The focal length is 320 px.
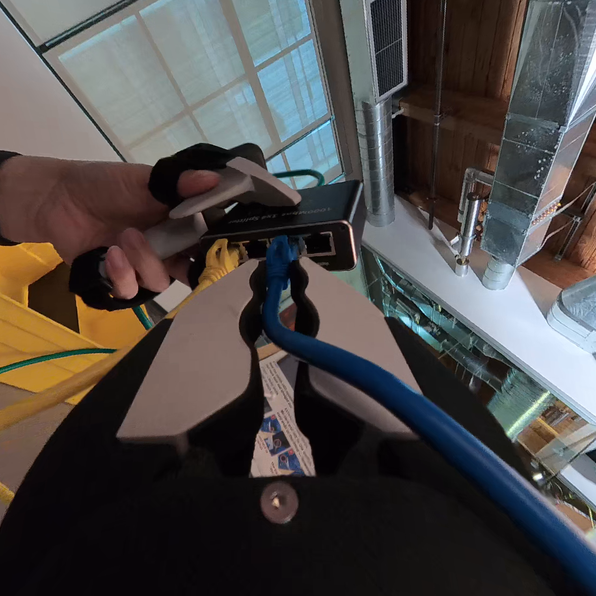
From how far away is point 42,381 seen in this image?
366 mm

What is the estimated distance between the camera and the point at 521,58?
153.6 cm

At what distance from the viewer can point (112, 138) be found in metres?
2.418

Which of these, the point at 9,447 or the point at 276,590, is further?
the point at 9,447

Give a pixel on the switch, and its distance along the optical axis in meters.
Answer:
(294, 218), 0.163 meters

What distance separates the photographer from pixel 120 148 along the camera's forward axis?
249.6cm

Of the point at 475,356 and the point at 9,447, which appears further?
the point at 475,356

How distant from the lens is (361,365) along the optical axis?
0.071 metres

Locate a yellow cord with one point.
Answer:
[218, 263]

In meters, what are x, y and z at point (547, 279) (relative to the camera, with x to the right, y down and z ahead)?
(2.175, -0.176, 2.887)

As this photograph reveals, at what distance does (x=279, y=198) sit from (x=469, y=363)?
4.750 meters

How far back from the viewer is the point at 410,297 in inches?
164.55

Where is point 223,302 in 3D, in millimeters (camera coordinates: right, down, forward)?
(-24, 1, 101)

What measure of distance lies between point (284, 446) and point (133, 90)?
2.866 metres

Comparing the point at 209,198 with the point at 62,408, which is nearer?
the point at 209,198

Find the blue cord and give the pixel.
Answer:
[276,283]

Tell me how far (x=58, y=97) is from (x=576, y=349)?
13.697 feet

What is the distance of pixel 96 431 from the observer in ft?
0.211

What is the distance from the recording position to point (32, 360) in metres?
0.318

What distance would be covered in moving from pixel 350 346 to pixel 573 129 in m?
2.269
